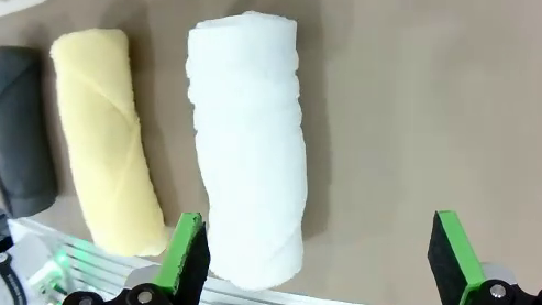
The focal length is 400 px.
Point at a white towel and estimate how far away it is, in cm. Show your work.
Location: (247, 182)
Edges: (196, 154), (306, 146)
Apparent size = √((306 - 196)² + (154 - 146)²) = 110 px
True size ≈ 8.2 cm
Depth = focal length · true size / apparent size = 400 · 8.2 / 110 = 29.8 cm
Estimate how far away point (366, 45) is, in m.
0.303
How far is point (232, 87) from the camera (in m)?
0.263
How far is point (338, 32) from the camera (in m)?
0.306
